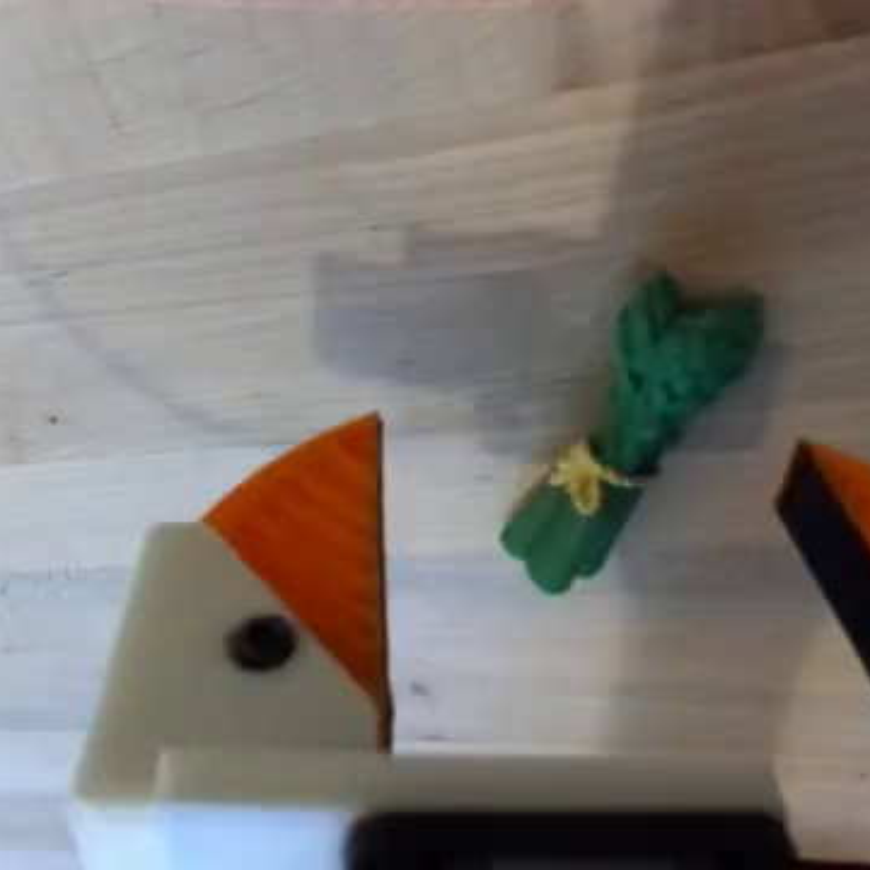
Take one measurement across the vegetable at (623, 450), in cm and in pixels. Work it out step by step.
Physical size ≈ 9.4 cm
Endpoints: (548, 593), (707, 295)
Size in pixels = √((707 − 548)² + (593 − 295)²) = 338 px
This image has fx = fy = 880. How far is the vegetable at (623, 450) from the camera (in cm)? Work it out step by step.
Depth = focal length × physical size / size in pixels = 880 × 9.4 / 338 = 24.5 cm
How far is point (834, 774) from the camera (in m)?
0.305
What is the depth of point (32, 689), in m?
0.379
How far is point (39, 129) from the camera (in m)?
0.246
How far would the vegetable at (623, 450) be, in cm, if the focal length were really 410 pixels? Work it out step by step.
Depth = focal length × physical size / size in pixels = 410 × 9.4 / 338 = 11.4 cm
